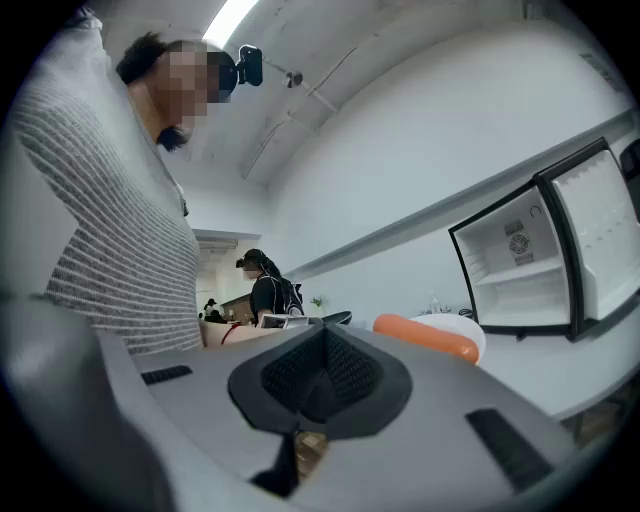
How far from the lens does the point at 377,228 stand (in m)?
1.146

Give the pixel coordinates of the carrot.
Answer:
(425, 336)

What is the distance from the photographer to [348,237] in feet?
4.315

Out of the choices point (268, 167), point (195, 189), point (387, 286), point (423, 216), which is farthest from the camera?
point (268, 167)

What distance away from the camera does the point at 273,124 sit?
4.670 ft

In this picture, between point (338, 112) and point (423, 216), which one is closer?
point (423, 216)

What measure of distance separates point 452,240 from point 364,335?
0.689 meters

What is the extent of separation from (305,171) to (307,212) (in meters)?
0.521

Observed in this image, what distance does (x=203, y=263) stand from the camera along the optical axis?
3314 millimetres

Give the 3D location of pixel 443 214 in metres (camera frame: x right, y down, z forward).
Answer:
(0.899, -0.277, 0.925)

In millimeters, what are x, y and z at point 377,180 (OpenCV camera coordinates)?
(455, -585, 1130)

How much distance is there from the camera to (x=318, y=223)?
153.1 centimetres

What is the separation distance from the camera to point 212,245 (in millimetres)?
3172

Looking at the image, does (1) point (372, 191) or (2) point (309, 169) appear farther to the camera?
(2) point (309, 169)

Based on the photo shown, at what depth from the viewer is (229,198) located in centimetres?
173.4

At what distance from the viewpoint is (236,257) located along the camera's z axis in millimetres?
3008

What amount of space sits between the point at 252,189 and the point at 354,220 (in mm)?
1648

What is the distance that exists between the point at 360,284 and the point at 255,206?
68.14 inches
